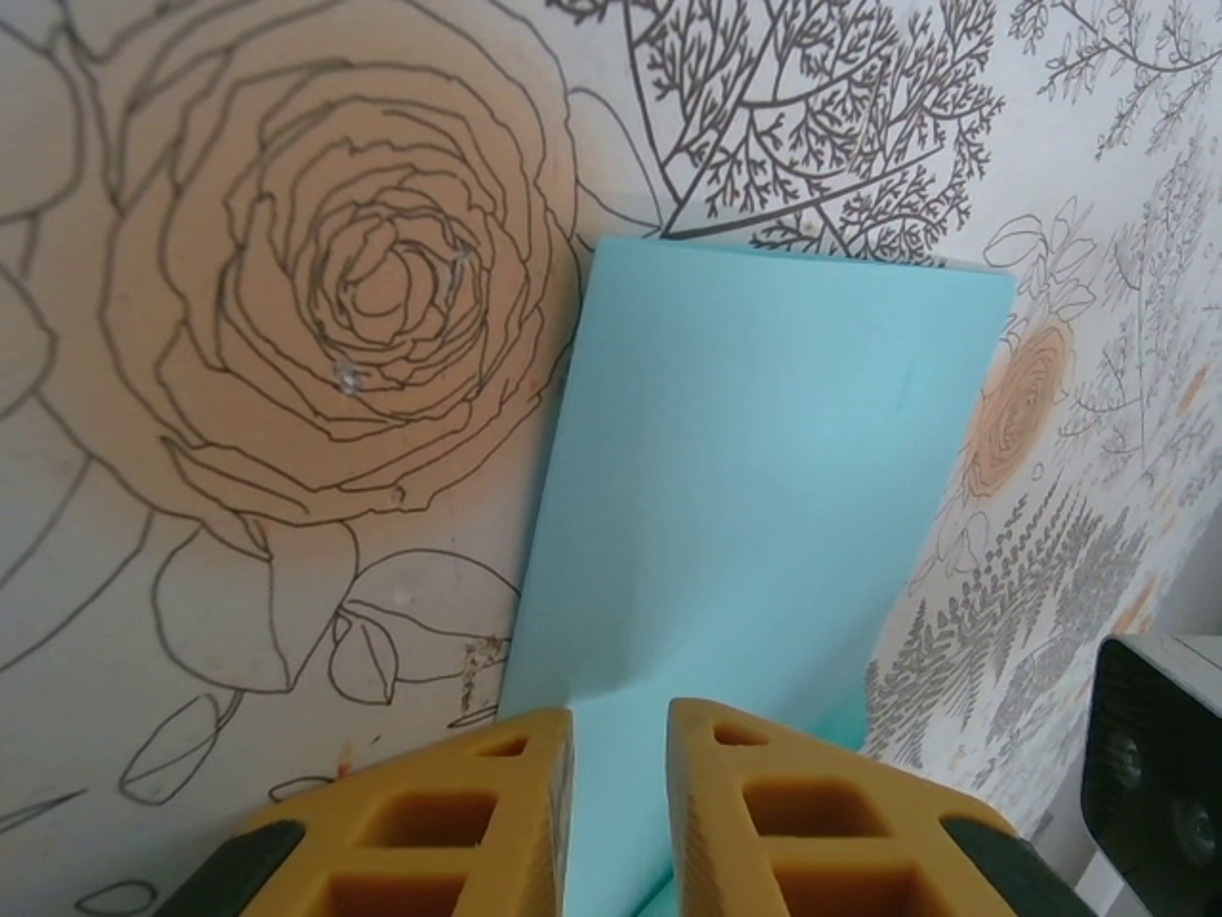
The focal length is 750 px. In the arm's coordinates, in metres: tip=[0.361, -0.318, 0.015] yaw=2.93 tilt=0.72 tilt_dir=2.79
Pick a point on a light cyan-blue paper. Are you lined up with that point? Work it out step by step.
Light cyan-blue paper: pixel (766, 409)
Going straight down, the gripper lands at: (593, 715)
Gap right in the picture ≈ 0.029 m
Gap up in the picture ≈ 0.035 m
Picture right, in the arm's axes = (cos(yaw), sin(yaw)) = (cos(2.93), sin(2.93)) = (-0.978, 0.210)
Picture up, in the arm's axes = (-sin(yaw), cos(yaw)) = (-0.210, -0.978)
Move = gap right × picture right + gap up × picture up = 0.029 × (-0.978, 0.210) + 0.035 × (-0.210, -0.978) = (-0.036, -0.028) m
Target = tip + move = (0.361, -0.318) + (-0.036, -0.028) = (0.325, -0.346) m
Distance to move = √((-0.036)² + (-0.028)²) = 0.046 m
Lined up (within 0.02 m)? 0.046 ≥ 0.02, so no
